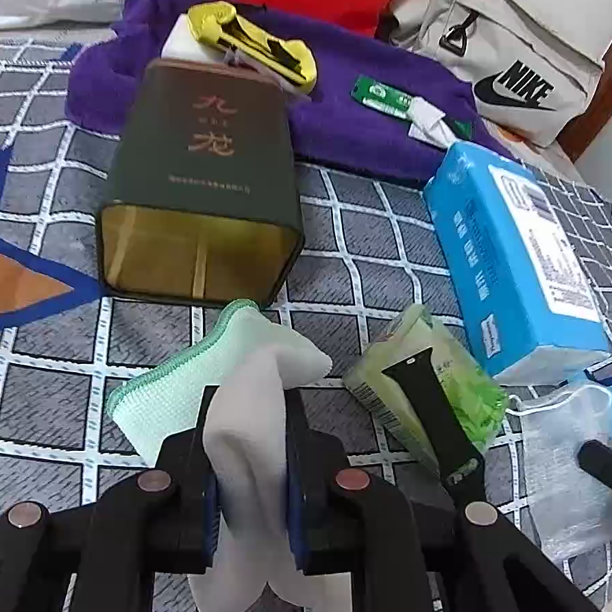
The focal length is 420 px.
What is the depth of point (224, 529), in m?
0.086
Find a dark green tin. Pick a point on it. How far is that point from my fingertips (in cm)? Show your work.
Where the fingertips would meet: at (248, 402), depth ≈ 13.1 cm
Dark green tin: at (202, 181), depth ≈ 15.4 cm
Ahead = object depth - fingertip depth = 15.4 - 13.1 = 2.3 cm
Right of the fingertips ≈ -1.7 cm
Down from the fingertips ≈ -7.7 cm
Distance = √(ahead² + right² + down²) = √(2.3² + (-1.7)² + (-7.7)²) = 8.2 cm
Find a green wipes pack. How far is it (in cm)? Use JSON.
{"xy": [456, 393], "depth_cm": 18.2}
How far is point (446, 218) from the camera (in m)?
0.263
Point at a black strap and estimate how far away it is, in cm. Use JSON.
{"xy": [421, 399], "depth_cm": 17.6}
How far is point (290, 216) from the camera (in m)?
0.157
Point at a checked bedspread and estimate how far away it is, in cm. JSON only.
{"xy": [35, 365], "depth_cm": 15.9}
